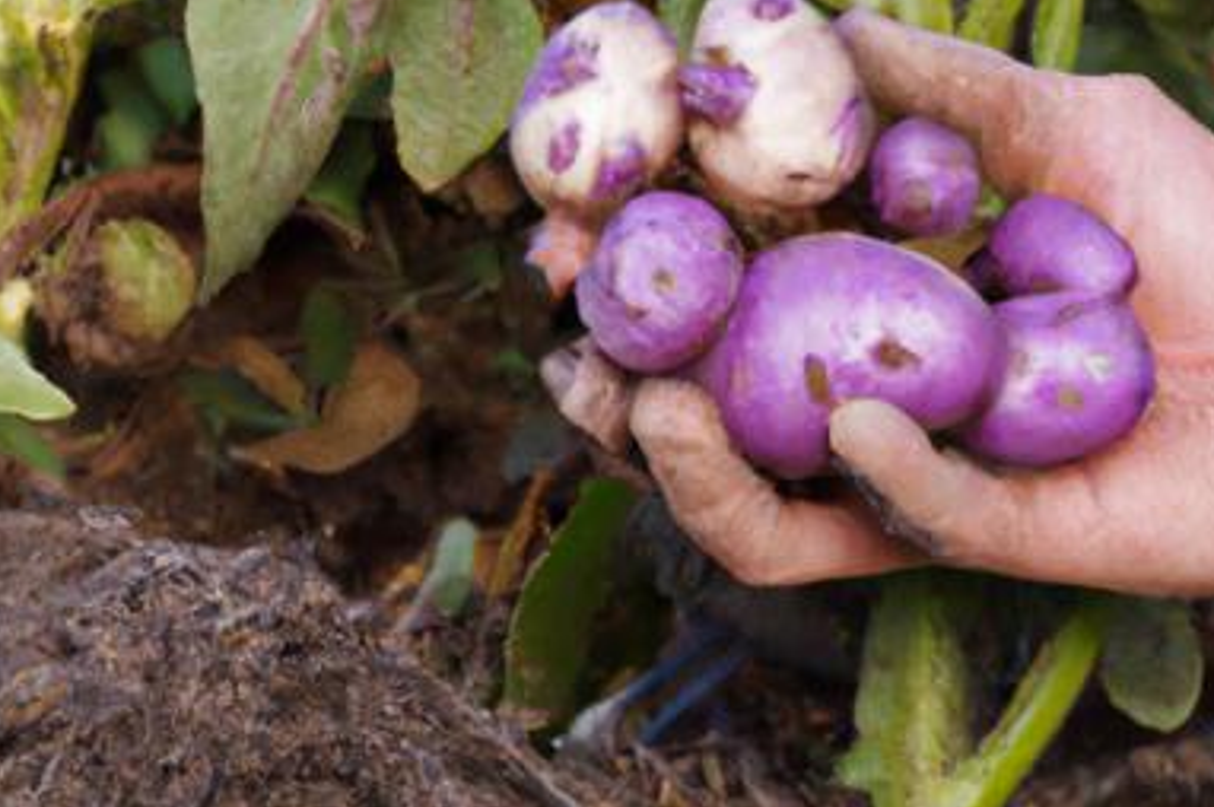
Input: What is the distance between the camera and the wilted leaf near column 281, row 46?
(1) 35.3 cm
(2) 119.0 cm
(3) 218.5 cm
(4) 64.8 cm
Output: 4
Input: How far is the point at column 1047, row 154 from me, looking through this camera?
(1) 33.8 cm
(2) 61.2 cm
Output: 2
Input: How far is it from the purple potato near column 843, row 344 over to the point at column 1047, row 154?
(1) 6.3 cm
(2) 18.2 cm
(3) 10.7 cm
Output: 1
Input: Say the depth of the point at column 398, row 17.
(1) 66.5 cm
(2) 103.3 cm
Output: 1
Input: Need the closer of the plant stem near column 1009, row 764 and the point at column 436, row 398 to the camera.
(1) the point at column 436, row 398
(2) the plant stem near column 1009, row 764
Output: 2
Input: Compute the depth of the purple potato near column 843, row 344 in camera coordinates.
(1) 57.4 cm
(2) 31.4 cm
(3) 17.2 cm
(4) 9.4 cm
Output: 1
